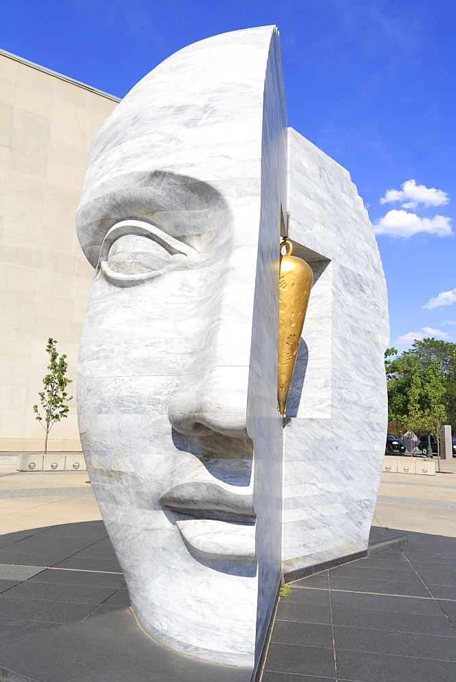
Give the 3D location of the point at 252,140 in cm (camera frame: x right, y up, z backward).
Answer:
(15, 122, -310)

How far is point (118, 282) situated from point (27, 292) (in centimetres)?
1902

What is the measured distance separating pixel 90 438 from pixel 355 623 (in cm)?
218

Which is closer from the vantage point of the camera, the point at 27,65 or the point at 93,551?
the point at 93,551

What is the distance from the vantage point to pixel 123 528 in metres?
3.14

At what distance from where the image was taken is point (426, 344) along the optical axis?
157ft

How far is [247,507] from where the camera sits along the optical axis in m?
2.59

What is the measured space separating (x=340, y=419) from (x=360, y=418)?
48 cm

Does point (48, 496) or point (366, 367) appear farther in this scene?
point (48, 496)

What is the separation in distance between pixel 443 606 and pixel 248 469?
2.40 m

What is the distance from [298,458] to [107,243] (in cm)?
258

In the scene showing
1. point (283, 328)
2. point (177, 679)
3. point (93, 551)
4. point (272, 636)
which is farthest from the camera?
point (93, 551)

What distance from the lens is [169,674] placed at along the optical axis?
96.7 inches

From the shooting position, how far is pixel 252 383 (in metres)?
2.59

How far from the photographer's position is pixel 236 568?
2.68 metres

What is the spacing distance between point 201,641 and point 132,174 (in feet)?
8.93

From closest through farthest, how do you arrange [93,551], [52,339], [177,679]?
[177,679] < [93,551] < [52,339]

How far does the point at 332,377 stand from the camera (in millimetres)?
5299

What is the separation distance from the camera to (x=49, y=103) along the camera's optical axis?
72.0 ft

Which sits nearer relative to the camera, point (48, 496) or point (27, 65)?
point (48, 496)

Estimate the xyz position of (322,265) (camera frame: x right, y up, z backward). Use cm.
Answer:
(106, 86, -570)

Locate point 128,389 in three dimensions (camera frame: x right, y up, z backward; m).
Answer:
(-0.60, -0.29, -3.05)

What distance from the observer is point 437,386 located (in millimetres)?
27332
